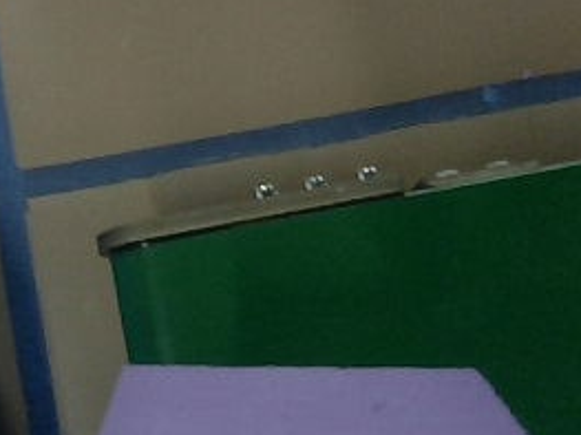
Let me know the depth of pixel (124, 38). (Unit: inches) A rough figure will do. 14 in
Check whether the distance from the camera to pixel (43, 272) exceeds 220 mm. Yep
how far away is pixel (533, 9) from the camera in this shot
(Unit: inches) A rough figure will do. 14 in
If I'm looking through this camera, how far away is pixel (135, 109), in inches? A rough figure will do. 13 in
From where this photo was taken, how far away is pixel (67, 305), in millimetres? 326 mm
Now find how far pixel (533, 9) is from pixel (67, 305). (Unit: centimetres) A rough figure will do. 19 cm
